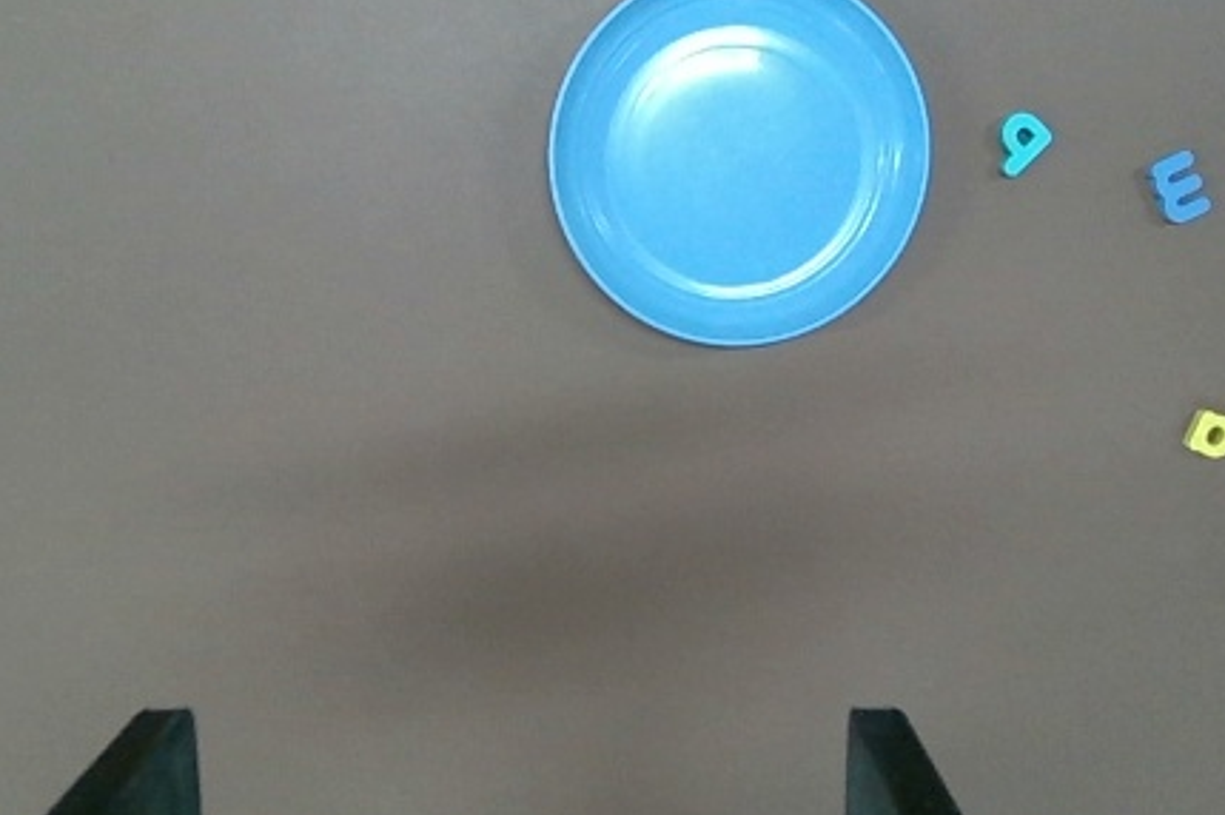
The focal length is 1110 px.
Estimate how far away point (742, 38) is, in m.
0.574
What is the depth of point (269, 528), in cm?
61.7
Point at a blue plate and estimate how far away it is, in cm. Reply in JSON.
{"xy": [742, 121], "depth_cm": 58.2}
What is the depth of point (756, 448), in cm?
61.5
